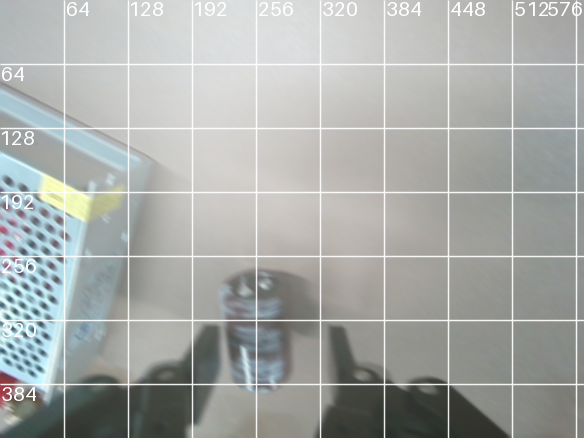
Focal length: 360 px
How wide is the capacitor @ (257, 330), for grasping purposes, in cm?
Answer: The width across the capacitor @ (257, 330) works out to 2.8 centimeters.
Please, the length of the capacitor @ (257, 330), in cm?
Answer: The estimate for the length of the capacitor @ (257, 330) is 5.2 centimeters.
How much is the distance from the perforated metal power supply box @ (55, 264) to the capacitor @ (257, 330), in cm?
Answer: A straight line from the perforated metal power supply box @ (55, 264) to the capacitor @ (257, 330) would be 8.2 centimeters long.
